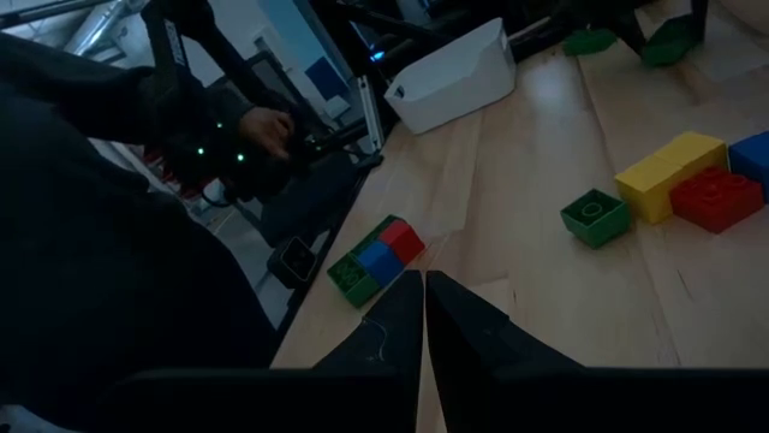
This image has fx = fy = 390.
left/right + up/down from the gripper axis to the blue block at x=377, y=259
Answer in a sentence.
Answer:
The sideways and vertical offset from the gripper's axis to the blue block at x=377, y=259 is 0.8 inches to the left and 4.4 inches down.
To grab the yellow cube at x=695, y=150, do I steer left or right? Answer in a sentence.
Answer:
The yellow cube at x=695, y=150 is positioned to the gripper's right.
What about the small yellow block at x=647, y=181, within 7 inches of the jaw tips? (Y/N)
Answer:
N
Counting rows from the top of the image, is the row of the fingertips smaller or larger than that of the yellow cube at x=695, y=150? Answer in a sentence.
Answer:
The row number is larger for the fingertips.
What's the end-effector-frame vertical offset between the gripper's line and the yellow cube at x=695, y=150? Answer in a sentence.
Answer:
In tool coordinates, the vertical delta from the gripper's pointing axis to the yellow cube at x=695, y=150 is 0.3 inches up.
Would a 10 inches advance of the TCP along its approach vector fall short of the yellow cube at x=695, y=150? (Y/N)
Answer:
N
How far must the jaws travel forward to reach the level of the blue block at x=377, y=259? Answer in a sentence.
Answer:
The remaining forward travel before the fingers are even with the blue block at x=377, y=259 is 9.5 inches.
